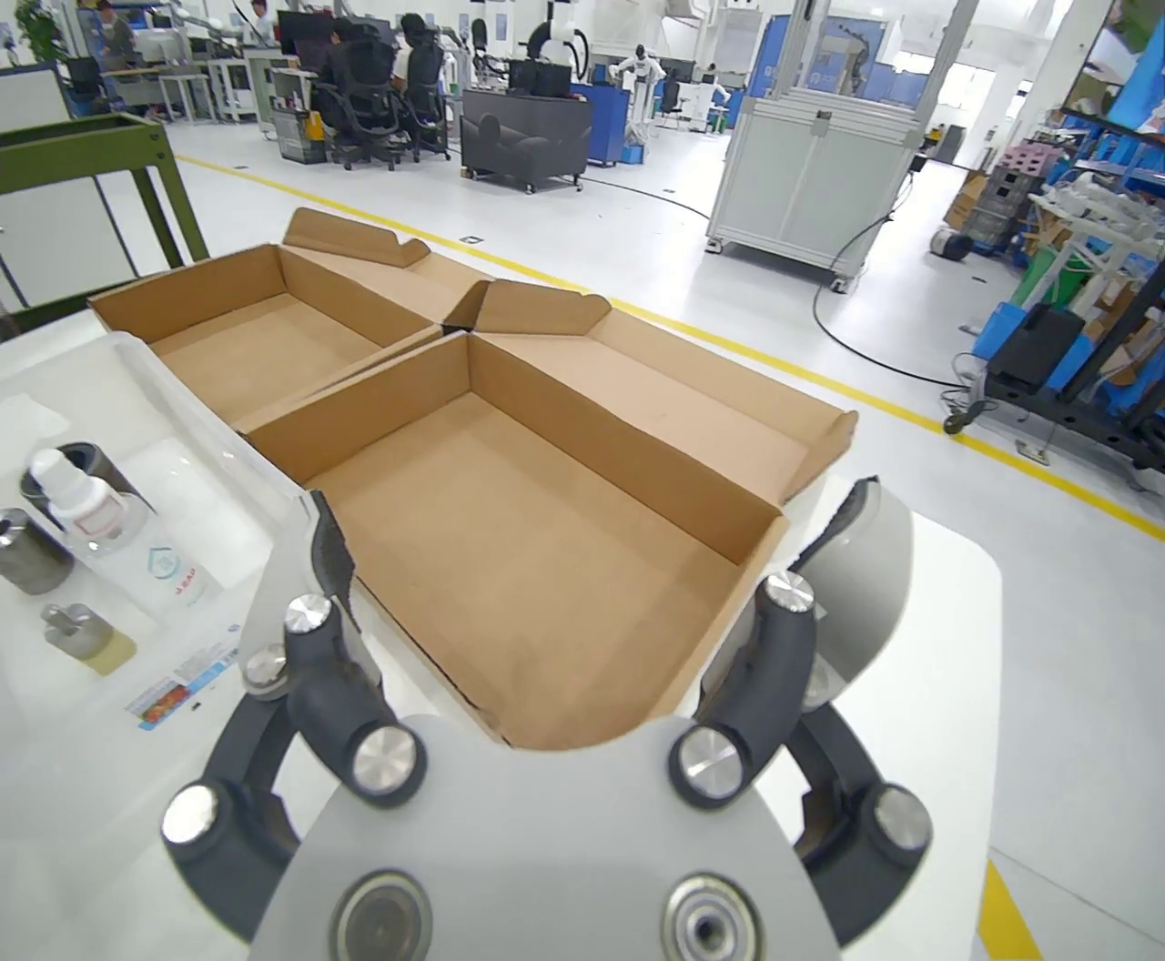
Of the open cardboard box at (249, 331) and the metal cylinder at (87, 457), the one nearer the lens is the metal cylinder.
